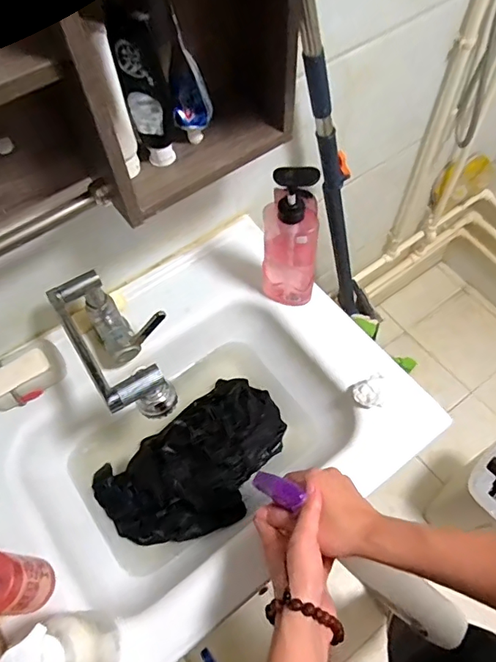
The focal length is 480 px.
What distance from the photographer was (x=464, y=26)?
2.826 feet

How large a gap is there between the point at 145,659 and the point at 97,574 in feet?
0.418

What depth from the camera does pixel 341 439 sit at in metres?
0.731

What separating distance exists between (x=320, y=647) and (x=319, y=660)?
11 millimetres

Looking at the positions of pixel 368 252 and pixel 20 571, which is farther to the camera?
pixel 368 252

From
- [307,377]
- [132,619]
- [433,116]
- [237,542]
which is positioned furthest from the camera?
[433,116]

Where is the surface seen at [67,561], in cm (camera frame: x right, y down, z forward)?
(-23.7, 30.2, 62.9)

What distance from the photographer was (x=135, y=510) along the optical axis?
26.65 inches

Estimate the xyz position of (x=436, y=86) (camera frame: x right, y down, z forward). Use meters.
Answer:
(0.379, -0.492, 0.970)

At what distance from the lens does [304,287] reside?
28.79 inches

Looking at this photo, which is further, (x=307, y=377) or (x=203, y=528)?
(x=307, y=377)

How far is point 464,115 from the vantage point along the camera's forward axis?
1.064 metres

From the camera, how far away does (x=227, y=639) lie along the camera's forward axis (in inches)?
44.33

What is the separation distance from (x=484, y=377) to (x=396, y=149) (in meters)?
0.946

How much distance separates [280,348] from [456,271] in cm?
136.5

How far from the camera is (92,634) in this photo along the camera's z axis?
1.583 feet

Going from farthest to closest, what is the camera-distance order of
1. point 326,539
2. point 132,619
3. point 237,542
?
1. point 237,542
2. point 132,619
3. point 326,539

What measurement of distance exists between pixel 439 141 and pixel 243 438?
850 millimetres

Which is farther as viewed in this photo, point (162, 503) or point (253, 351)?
point (253, 351)

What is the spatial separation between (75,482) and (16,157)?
18.61 inches

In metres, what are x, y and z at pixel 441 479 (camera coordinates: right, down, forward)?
(0.602, 0.463, 1.490)

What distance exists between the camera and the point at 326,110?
692 millimetres

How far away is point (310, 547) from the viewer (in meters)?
0.460
